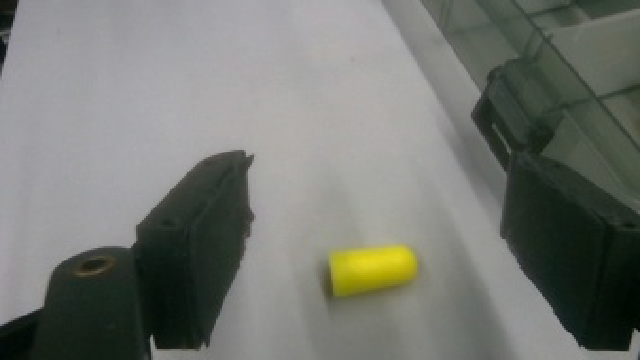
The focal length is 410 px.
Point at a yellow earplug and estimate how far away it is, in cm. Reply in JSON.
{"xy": [372, 270], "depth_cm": 11.2}
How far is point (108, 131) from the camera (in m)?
0.156
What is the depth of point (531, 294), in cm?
11.8
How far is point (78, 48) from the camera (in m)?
0.181
